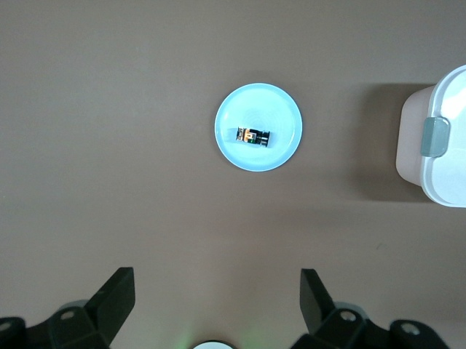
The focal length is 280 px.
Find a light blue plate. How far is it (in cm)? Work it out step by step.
Location: (261, 107)
Edges: (258, 83), (258, 171)
Size in pixels = 171 - 83 = 88 px
Actual size ~ 18.6 cm
Depth = focal length * actual size / size in pixels = 280 * 18.6 / 88 = 59.2 cm
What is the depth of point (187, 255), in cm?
67.2
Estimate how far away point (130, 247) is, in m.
0.672
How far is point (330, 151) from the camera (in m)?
0.624
